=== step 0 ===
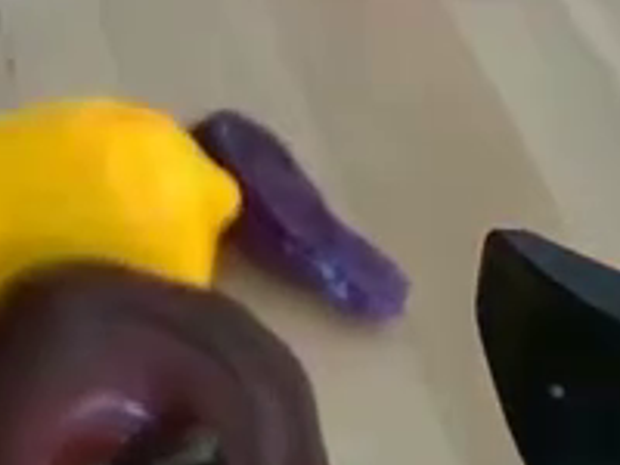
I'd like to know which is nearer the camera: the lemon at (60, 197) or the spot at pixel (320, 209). The lemon at (60, 197).
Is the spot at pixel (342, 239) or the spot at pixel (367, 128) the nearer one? The spot at pixel (342, 239).
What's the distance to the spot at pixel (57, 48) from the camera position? 10.2in.
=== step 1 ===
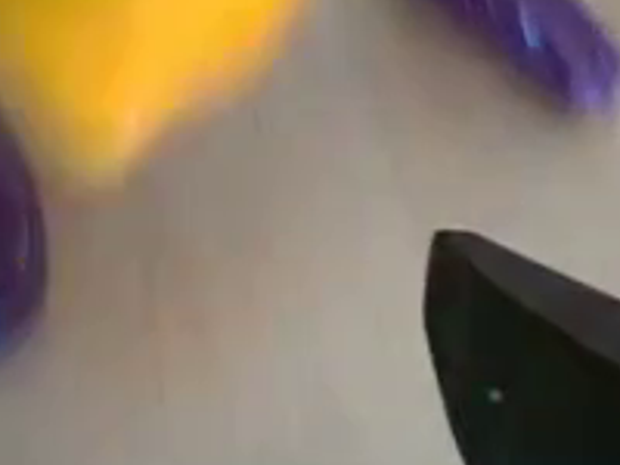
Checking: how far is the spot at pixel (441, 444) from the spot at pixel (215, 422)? 1.4in.
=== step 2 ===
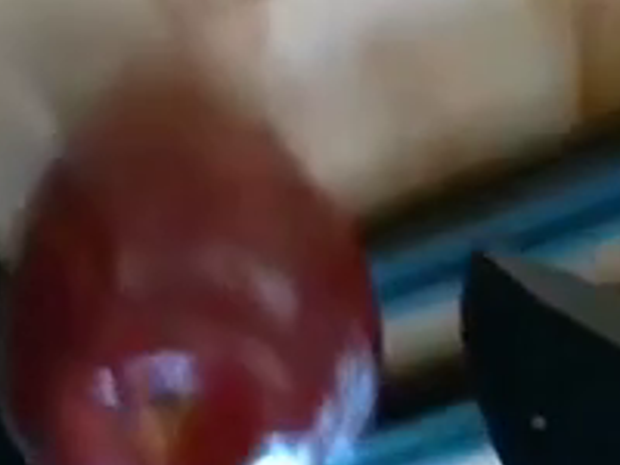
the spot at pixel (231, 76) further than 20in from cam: Nope.
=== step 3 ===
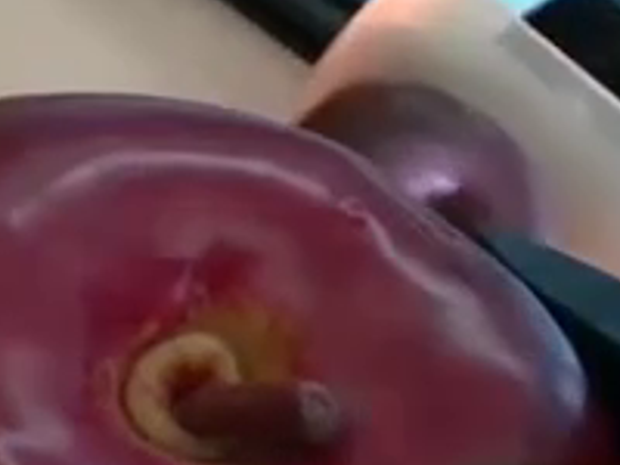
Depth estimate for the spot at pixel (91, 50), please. 10.9in.
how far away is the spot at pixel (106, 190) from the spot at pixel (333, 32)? 9.0in.
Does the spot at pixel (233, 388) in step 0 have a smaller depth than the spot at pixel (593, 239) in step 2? Yep.
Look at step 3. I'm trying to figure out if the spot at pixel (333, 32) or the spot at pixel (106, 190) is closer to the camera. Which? The spot at pixel (106, 190).
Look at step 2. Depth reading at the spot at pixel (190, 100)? 9.1in.
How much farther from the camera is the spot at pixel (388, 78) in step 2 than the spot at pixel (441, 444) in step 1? 2.6in.
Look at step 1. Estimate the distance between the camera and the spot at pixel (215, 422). 6.5in.
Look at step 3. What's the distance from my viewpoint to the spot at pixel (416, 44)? 9.5in.
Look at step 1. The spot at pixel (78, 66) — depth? 4.1in.
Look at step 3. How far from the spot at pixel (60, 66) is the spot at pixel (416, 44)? 3.8in.
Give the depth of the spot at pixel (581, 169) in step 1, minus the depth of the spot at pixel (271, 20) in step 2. -1.2in.
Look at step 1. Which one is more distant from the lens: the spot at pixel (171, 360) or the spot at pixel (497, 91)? The spot at pixel (497, 91).
